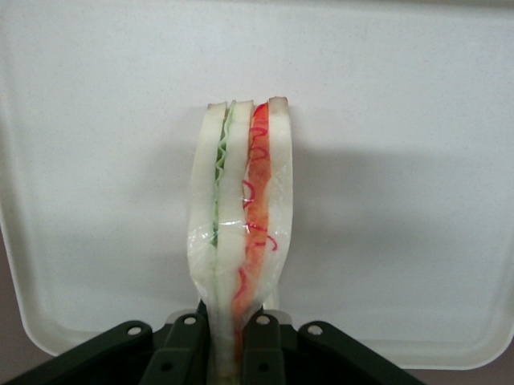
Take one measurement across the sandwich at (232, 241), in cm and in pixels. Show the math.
Physical span ≈ 4.4 cm
Edge pixels: (187, 241), (289, 241)
Apparent span = 289 − 187 = 102 px
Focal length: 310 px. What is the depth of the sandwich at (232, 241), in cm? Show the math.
Distance from the camera = focal length × physical span / apparent span = 310 × 4.4 / 102 = 13.4 cm
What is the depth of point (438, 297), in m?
0.242
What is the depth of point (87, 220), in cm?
21.8
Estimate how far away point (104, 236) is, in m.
0.222
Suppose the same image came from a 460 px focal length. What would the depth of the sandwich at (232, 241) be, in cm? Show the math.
Distance from the camera = focal length × physical span / apparent span = 460 × 4.4 / 102 = 19.8 cm
